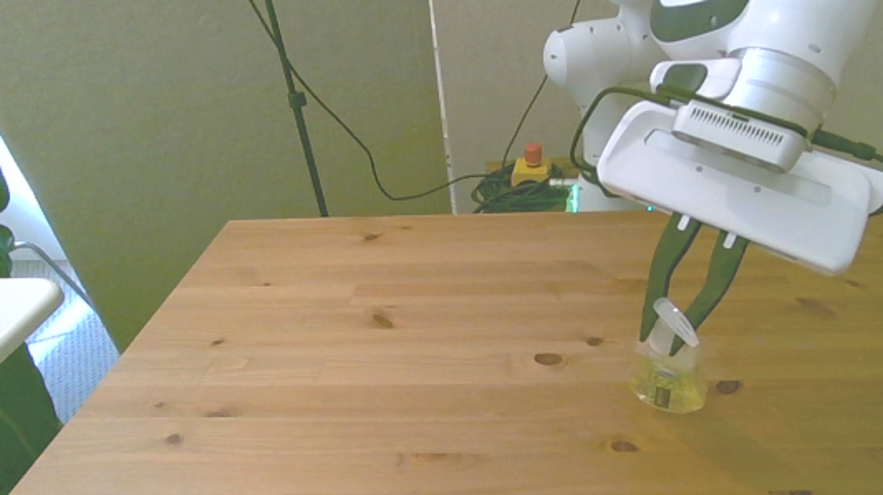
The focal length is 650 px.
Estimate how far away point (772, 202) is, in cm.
46.1
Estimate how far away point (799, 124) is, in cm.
45.3
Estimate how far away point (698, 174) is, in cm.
48.5
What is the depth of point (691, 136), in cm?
49.6
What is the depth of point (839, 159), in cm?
45.0
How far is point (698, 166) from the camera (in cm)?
48.7
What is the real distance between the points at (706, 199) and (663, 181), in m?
0.036
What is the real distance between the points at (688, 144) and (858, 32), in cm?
13.8
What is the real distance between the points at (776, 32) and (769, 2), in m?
0.028
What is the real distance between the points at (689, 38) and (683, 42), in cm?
0.8
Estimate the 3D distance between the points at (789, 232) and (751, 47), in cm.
13.9
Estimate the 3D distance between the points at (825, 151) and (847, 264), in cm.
8.5
